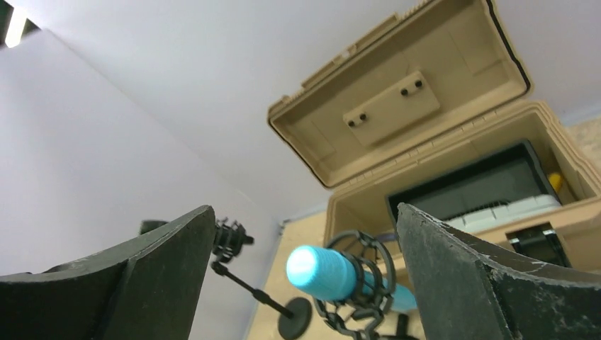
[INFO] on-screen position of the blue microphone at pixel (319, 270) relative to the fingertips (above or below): below
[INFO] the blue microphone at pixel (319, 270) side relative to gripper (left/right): right
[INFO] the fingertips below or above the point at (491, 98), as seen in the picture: below
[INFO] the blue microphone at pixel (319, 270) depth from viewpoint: 25.3 centimeters
